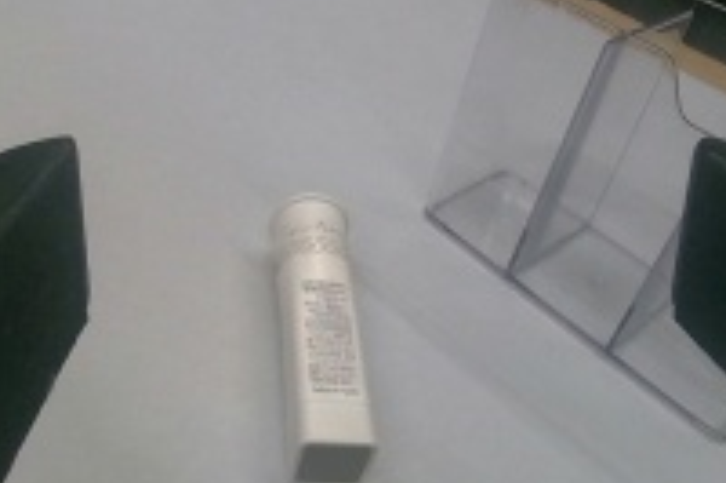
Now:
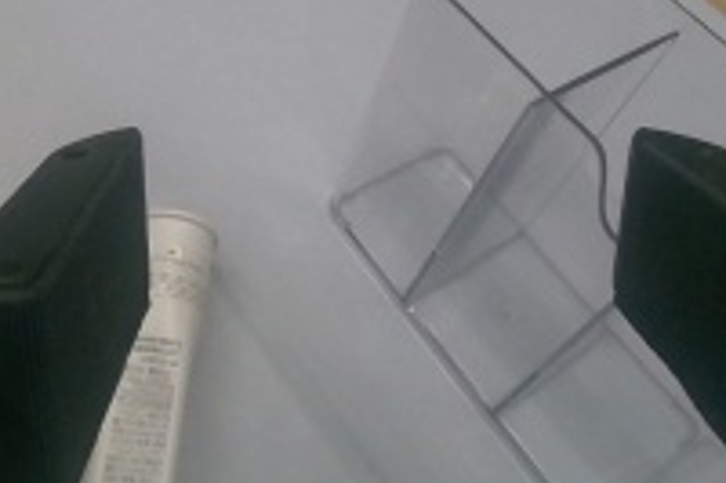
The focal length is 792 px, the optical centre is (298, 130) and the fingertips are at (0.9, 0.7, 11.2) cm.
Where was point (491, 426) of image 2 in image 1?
[606, 361]
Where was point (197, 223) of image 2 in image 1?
[336, 205]
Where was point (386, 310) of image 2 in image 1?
[493, 284]
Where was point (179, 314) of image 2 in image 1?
[338, 266]
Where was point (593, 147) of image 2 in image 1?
[668, 68]
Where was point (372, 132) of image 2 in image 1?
[449, 157]
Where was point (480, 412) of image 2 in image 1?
[594, 351]
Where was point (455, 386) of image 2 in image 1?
[567, 335]
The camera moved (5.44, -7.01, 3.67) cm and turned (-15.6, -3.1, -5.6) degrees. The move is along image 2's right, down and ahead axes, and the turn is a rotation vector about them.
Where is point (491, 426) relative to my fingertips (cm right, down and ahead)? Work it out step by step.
Same point in image 1: (606, 361)
Lens distortion: small
Corrected for the turn = (606, 361) rotated by (15.6, 3.1, 5.6) degrees = (628, 172)
Shift in y = 172 - 426 = -254 px
Pixels from centre = 172 - 130 = 42 px
Depth = (focal length * move down - pixels from centre * move ahead) / shift = (792 * (-7.01) - 42 * 3.67) / (-254) = (-5551.92 - 154.14) / (-254) = -5706.06 / (-254) = 22.5 cm
Right of the camera = (x - centre x) * depth / focal length = (491 - 298) * 22.5 / 792 = 5.5 cm
Down from the camera = (y - centre y) * depth / focal length = (426 - 130) * 22.5 / 792 = 8.4 cm
Offset = (right, down, depth) - fingertips = (5.5, 8.4, 22.5) - (0.9, 0.7, 11.2) = (4.6, 7.7, 11.3) cm
Between the fingers? no
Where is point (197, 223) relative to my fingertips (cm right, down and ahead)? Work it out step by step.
Same point in image 1: (336, 205)
Lens distortion: small
Corrected for the turn = (336, 205) rotated by (15.6, 3.1, 5.6) degrees = (383, -7)
Shift in y = -7 - 223 = -230 px
Pixels from centre = -7 - 130 = -137 px
Depth = (focal length * move down - pixels from centre * move ahead) / shift = (792 * (-7.01) - (-137) * 3.67) / (-230) = (-5551.92 - (-502.79)) / (-230) = -5049.13 / (-230) = 22.0 cm
Right of the camera = (x - centre x) * depth / focal length = (197 - 298) * 22.0 / 792 = -2.8 cm
Down from the camera = (y - centre y) * depth / focal length = (223 - 130) * 22.0 / 792 = 2.6 cm
Offset = (right, down, depth) - fingertips = (-2.8, 2.6, 22.0) - (0.9, 0.7, 11.2) = (-3.7, 1.9, 10.8) cm
Between the fingers? no
